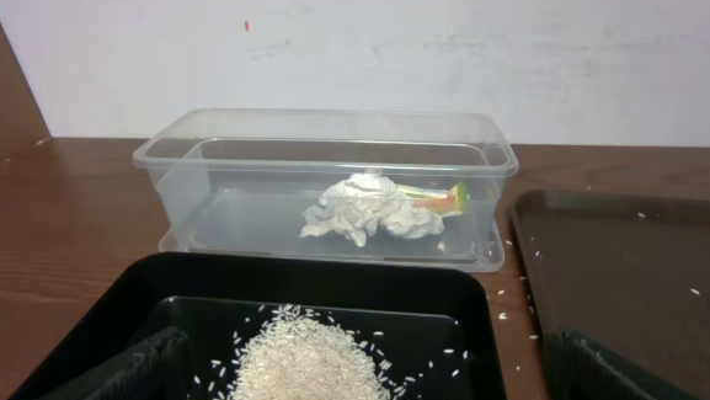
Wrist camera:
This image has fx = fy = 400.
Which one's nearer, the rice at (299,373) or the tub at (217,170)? The rice sits closer.
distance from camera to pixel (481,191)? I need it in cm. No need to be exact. The depth is 32 centimetres.
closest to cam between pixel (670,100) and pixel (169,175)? Closer: pixel (169,175)
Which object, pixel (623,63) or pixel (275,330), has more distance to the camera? My answer is pixel (623,63).
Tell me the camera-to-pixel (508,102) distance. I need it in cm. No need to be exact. It's 57 centimetres away.
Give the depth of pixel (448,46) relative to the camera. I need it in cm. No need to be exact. 54 centimetres from the camera.
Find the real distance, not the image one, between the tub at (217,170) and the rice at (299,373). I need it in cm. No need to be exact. Somewhere around 17 centimetres.
